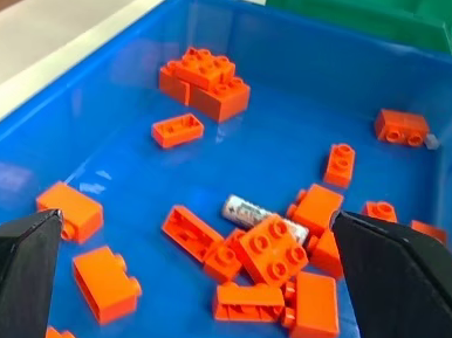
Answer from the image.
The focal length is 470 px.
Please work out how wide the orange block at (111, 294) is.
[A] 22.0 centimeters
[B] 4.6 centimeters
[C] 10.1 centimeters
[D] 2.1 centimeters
[D]
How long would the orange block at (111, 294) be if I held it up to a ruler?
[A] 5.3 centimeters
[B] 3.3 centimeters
[B]
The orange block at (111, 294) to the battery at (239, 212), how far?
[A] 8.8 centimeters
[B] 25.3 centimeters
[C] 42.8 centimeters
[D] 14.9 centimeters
[A]
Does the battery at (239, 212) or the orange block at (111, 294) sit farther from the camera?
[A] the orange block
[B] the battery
[B]
